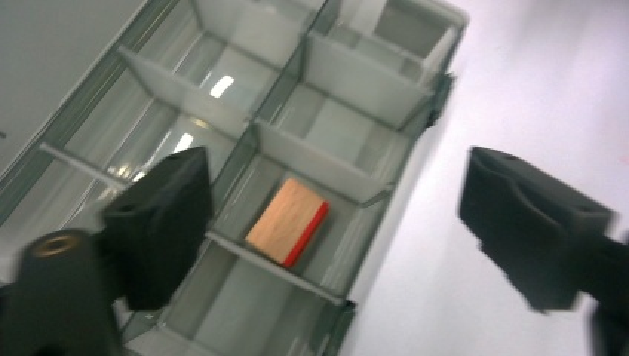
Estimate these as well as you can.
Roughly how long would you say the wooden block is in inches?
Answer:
It's about 1.4 in long.
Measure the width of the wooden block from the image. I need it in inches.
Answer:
roughly 0.9 in
